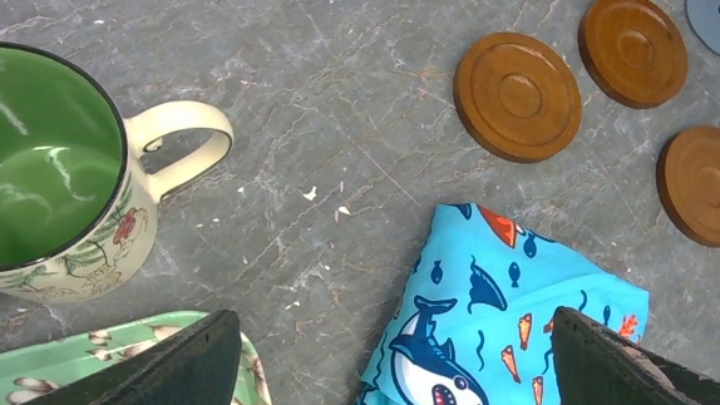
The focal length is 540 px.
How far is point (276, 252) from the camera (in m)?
0.357
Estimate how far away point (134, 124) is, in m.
0.255
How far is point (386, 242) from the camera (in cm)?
38.1
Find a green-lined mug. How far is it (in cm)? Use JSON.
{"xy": [9, 191], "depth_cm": 30.9}
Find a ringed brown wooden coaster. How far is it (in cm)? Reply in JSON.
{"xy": [632, 50], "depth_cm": 48.0}
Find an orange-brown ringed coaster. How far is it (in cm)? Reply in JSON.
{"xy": [518, 103], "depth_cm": 43.2}
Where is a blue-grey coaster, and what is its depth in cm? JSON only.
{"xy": [718, 11], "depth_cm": 53.3}
